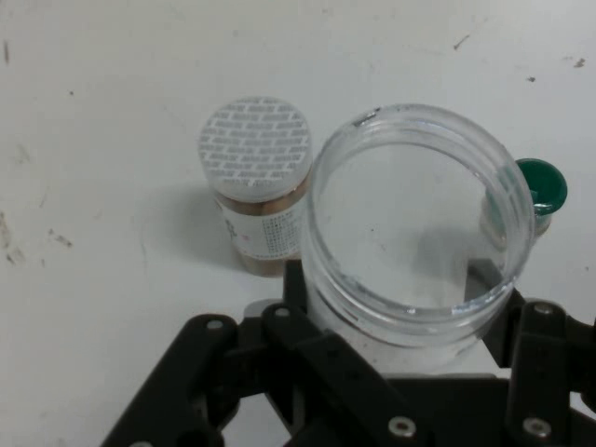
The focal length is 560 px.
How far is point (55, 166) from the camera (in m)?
0.456
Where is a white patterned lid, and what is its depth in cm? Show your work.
Position in the image: (255, 154)
Opposite edges: (203, 166), (309, 131)
Size in pixels = sqrt((309 - 203)^2 + (166 - 131)^2) = 112 px
True size ≈ 6.2 cm
Distance = focal length * true size / size in pixels = 560 * 6.2 / 112 = 31.0 cm
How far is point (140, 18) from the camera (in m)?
0.534
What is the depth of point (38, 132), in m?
0.474
